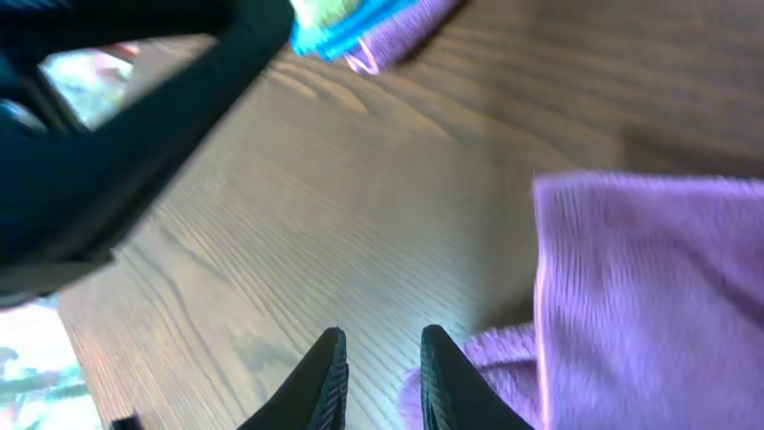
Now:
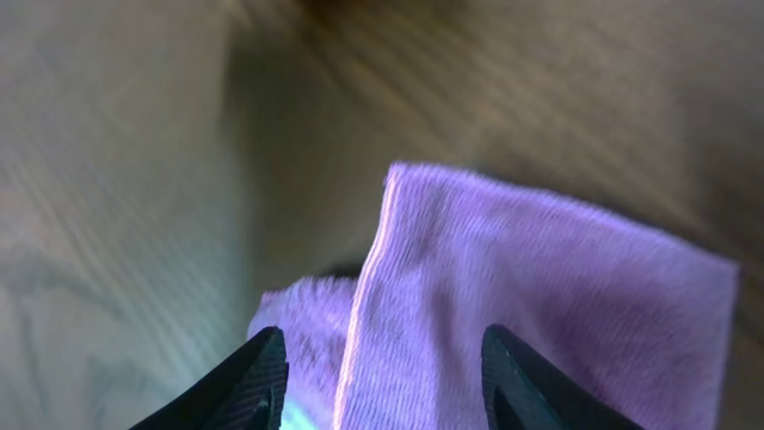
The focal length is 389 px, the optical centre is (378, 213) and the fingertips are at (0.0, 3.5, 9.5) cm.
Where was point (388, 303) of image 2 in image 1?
[575, 326]
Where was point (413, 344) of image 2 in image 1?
[619, 372]
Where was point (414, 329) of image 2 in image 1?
[614, 354]
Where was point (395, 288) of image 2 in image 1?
[577, 309]
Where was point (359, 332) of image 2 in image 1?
[551, 355]
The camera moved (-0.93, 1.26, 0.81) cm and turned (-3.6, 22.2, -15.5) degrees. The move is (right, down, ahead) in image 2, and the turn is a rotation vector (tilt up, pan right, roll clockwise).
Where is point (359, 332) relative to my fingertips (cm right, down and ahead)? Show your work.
In image 1: (551, 355)
Lens distortion: small
Corrected for the turn = (551, 355) rotated by (3.6, -22.2, 15.5) degrees = (354, 337)
Shift in x = 354 - 359 = -5 px, too small to triangulate
Estimated depth ≈ 17.4 cm
Right of the camera = (x - centre x) · depth / focal length = (359 - 378) · 17.4 / 389 = -0.8 cm
Down from the camera = (y - centre y) · depth / focal length = (332 - 213) · 17.4 / 389 = 5.3 cm
From the fingertips = (right, down, depth) - fingertips = (-0.8, 5.3, 17.4) - (0.0, 3.5, 9.5) = (-0.8, 1.8, 7.9) cm
Between the fingers? no
